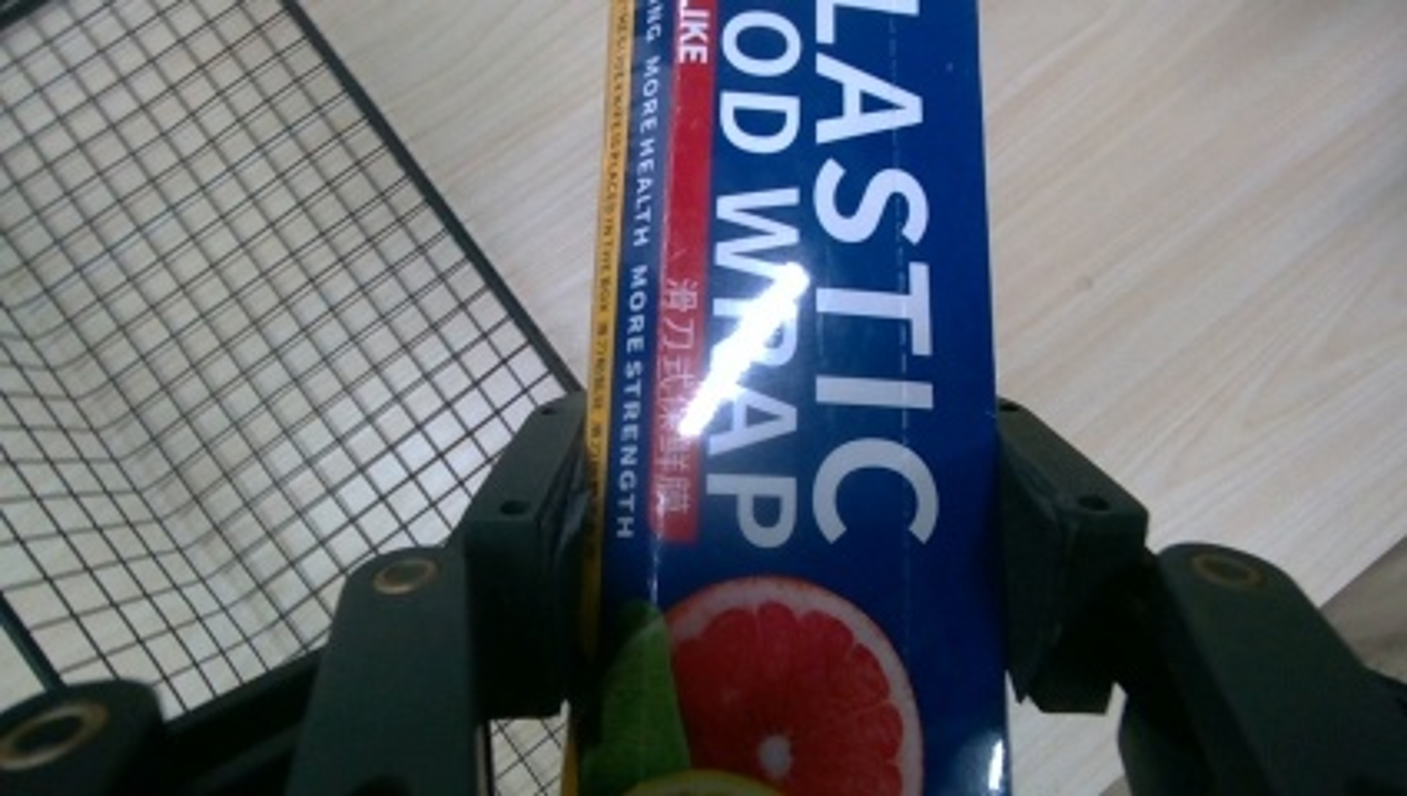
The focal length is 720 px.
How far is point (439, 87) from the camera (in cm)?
26.9
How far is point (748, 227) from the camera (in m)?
0.088
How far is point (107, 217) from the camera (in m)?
0.260
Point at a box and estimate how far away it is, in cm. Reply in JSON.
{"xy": [794, 426], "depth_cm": 8.3}
